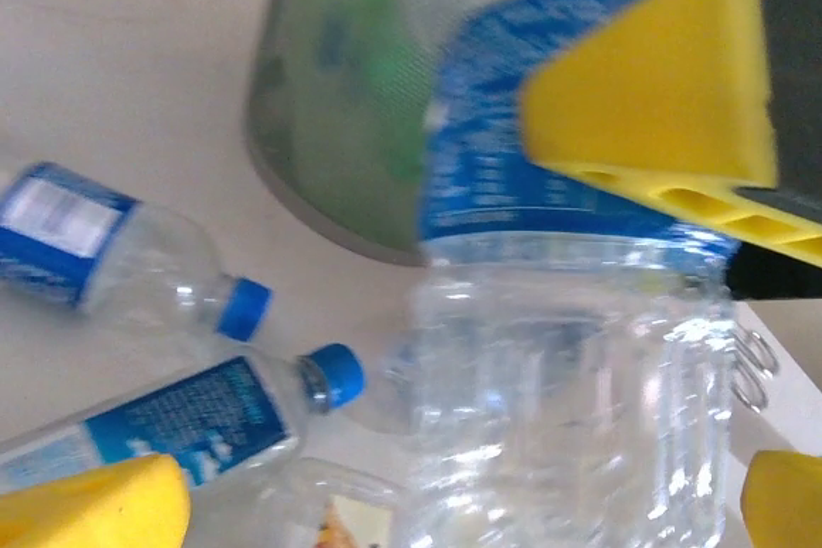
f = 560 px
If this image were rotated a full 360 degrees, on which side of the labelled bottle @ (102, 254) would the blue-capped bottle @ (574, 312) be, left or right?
right

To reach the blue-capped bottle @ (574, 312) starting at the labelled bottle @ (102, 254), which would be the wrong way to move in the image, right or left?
left

